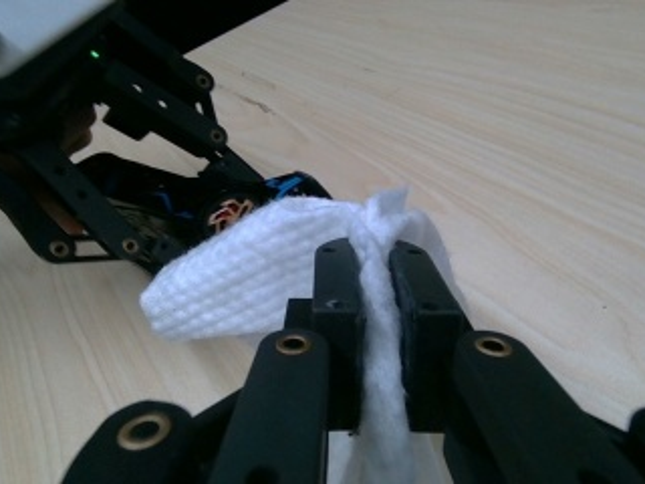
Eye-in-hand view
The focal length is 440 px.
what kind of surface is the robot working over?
It's a light wood-grain tabletop.

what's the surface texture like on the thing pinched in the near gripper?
It has a quilted, embossed pattern of small raised bumps.

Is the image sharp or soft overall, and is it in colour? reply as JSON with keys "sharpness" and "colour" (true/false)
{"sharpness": "soft", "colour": true}

Could you figure out which of the white textured wipe seen at (250,273) and the spot at (434,430) is farther away?
the white textured wipe seen at (250,273)

Please give distance of the spot at (101,146) from the white textured wipe seen at (250,273).
30.5 centimeters

